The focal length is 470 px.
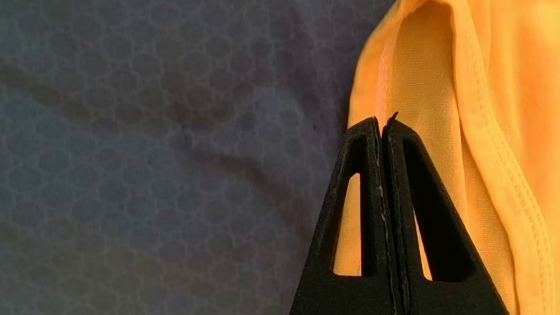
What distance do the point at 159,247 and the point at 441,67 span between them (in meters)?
0.099

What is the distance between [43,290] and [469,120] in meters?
0.130

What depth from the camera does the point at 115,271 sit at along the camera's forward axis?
5.40 inches

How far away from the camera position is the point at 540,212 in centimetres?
13.9

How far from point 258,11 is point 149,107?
43 millimetres

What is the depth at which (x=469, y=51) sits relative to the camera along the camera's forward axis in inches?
5.24

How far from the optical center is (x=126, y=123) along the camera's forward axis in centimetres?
13.6

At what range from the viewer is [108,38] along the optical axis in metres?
0.134

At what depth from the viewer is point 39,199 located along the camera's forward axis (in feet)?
0.432

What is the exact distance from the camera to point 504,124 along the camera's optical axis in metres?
0.147

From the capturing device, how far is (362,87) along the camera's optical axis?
0.462ft

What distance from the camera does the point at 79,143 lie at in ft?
0.440

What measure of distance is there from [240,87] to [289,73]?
0.050 feet

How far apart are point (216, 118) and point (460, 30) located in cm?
7.6

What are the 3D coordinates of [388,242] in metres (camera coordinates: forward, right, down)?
(0.087, 0.021, 0.016)

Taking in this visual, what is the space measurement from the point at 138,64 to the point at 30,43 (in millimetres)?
27

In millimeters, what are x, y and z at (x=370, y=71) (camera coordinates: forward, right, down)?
(140, 27, -26)

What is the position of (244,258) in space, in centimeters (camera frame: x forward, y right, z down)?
(14.4, -1.0, 3.1)
